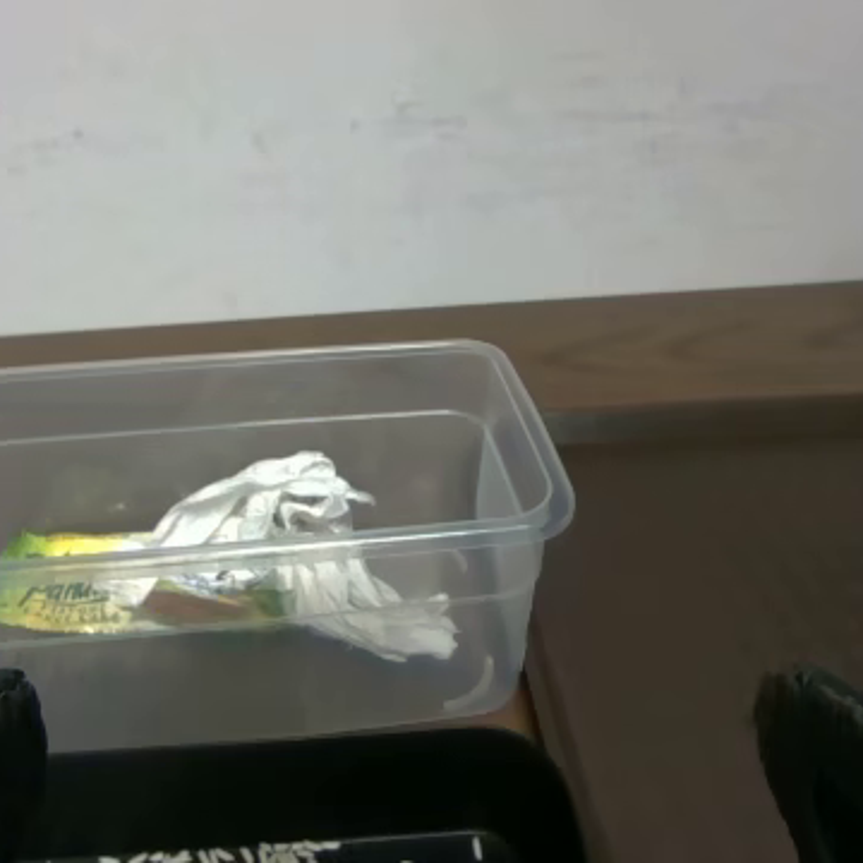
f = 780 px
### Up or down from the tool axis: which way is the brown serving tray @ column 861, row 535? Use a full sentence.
In gripper coordinates, the vertical direction toward the brown serving tray @ column 861, row 535 is down.

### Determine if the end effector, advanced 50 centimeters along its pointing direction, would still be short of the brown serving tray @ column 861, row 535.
No.

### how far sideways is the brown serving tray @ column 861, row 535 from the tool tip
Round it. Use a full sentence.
The TCP must translate sideways to align with the brown serving tray @ column 861, row 535, by 23 centimeters to the right.

